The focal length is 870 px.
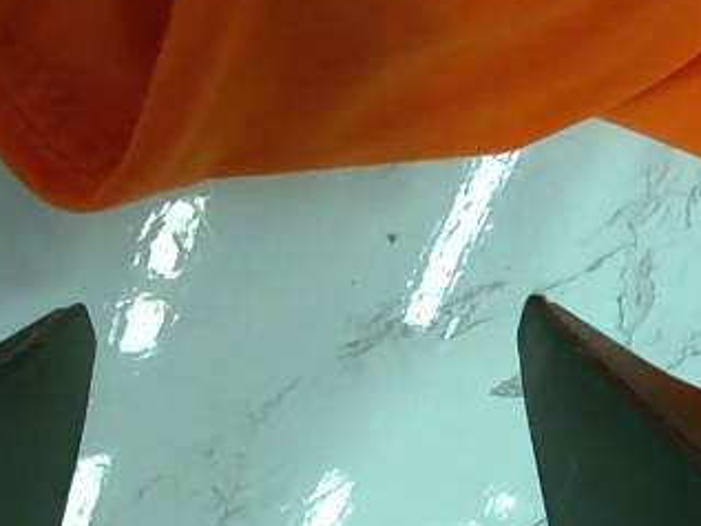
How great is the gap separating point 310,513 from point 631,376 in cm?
12.1

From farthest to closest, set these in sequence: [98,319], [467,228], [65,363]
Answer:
[467,228] → [98,319] → [65,363]

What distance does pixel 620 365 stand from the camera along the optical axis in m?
0.114

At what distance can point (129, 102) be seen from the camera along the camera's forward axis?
14.0 cm

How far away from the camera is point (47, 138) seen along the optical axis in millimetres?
137

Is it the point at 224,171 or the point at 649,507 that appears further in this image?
the point at 224,171

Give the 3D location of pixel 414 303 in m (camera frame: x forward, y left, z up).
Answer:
(0.193, -0.014, -0.009)

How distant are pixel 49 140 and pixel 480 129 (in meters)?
0.077

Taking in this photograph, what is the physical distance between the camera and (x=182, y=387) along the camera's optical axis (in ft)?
0.593

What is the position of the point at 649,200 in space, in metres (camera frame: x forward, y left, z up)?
(0.204, -0.069, 0.015)

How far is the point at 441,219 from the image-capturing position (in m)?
0.184

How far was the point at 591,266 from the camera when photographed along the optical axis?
207 mm

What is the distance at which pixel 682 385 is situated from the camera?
0.353 feet

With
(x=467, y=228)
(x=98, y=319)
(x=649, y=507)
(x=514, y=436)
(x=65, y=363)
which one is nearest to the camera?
(x=649, y=507)

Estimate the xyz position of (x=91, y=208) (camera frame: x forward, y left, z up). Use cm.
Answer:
(14.0, 4.2, 0.9)

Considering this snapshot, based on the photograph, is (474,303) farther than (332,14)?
Yes

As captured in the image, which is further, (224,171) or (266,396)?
(266,396)

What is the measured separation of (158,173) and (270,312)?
49mm

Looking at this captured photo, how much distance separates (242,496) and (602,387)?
114mm

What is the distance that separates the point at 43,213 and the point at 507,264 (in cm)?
10.1

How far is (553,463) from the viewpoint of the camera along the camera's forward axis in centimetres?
13.2

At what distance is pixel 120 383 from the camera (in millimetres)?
175

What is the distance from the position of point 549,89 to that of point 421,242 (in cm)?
4.3
